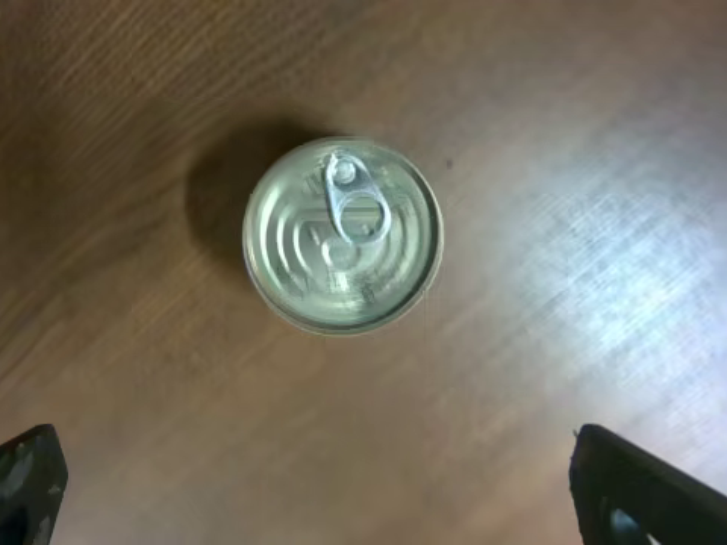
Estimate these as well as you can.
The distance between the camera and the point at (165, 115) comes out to 19.5 cm.
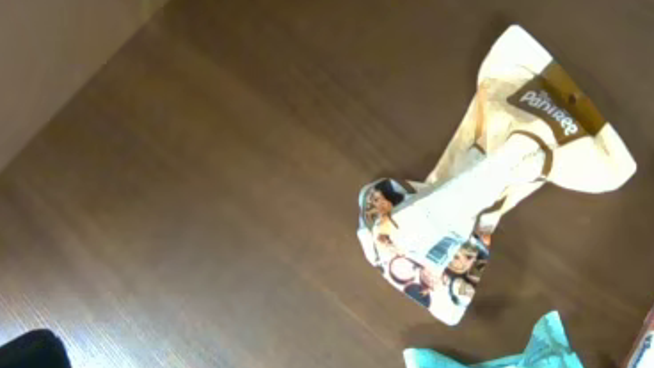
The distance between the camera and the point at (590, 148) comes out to 41.2 cm.
